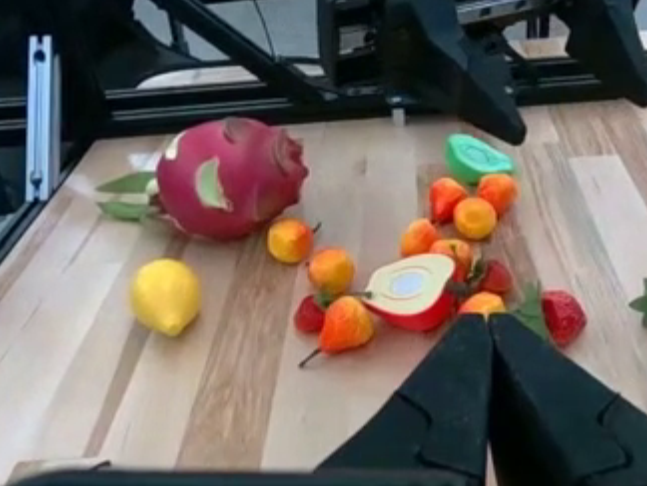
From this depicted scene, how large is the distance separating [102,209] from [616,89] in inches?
16.94

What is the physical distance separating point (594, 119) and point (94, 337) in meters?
0.461

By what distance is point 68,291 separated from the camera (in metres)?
0.497

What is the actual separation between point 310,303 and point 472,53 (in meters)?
0.201

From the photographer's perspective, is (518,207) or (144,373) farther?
(518,207)

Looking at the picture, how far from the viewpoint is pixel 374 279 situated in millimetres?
410

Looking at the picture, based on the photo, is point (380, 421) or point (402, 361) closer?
point (380, 421)

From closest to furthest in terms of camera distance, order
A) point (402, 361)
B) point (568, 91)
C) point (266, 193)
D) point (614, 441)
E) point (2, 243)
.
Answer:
point (614, 441) < point (402, 361) < point (266, 193) < point (2, 243) < point (568, 91)

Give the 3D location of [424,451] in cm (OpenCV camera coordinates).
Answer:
(1.0, 2.0, 6.1)

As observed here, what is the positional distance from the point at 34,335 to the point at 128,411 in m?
0.108

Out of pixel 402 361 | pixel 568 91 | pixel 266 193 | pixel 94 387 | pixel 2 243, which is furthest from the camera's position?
pixel 568 91

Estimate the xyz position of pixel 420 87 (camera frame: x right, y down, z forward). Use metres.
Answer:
(0.047, -0.075, 0.306)

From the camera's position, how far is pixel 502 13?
30.8 cm

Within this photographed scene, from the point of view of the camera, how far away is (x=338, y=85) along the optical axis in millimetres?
316

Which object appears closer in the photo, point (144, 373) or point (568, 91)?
point (144, 373)

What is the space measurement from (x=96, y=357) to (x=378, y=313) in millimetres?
180

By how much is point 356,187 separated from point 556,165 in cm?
17.1

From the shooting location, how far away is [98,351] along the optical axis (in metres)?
0.440

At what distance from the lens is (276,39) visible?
1039 millimetres

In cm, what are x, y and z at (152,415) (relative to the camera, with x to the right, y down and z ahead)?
(-9.4, 9.7, 38.8)

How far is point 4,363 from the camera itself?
0.444 meters

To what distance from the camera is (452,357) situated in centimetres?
8.3

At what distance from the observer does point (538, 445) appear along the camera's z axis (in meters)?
0.068
